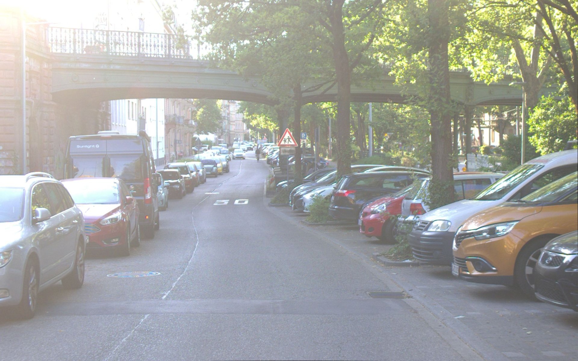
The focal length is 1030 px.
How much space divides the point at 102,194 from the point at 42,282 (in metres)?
8.96

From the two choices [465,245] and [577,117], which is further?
[577,117]

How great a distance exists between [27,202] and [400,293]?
478cm

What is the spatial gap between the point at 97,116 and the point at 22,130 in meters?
14.3

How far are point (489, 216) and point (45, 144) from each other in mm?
33449

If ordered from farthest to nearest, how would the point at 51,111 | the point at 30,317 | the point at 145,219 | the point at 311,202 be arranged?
the point at 51,111
the point at 311,202
the point at 145,219
the point at 30,317

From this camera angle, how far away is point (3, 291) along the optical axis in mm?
9928

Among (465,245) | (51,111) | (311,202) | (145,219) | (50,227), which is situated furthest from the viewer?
(51,111)

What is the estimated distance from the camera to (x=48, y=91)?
42.8 m

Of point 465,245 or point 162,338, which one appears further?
point 465,245

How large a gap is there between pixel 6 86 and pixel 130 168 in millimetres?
17001

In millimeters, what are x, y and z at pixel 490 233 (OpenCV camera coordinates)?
(2308, 637, 11703)

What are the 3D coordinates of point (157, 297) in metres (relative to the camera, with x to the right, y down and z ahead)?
(-1.54, 1.43, 12.28)

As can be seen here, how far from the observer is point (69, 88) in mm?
44631

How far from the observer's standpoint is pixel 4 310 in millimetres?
10166

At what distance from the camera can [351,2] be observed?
94.9 ft

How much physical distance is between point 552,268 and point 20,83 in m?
32.4

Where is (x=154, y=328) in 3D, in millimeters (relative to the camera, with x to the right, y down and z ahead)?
(-1272, 1444, 9917)

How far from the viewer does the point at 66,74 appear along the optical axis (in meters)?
44.6

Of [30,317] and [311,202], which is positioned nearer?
[30,317]

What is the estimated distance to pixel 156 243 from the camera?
2313 centimetres

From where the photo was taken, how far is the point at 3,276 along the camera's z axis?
9.98 m

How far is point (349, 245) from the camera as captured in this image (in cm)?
2151
